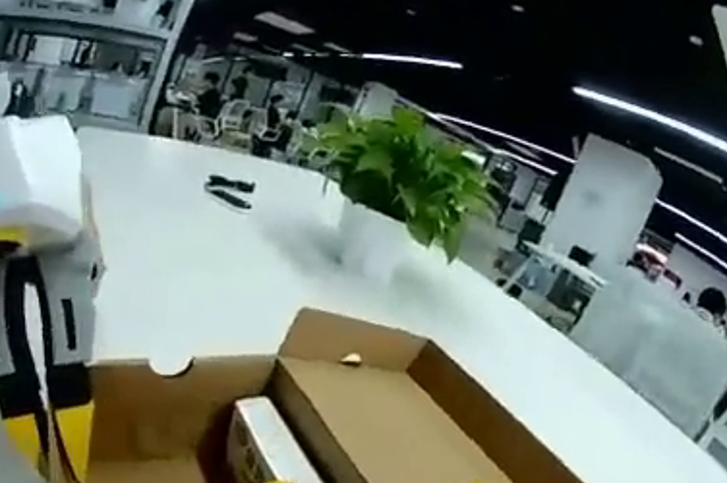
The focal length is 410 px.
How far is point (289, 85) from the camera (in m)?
5.067
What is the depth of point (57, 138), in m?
0.128
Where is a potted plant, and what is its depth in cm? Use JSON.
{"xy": [405, 180], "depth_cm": 68.8}
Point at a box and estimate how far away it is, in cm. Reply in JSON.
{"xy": [397, 424], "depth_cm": 28.2}
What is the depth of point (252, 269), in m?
0.628
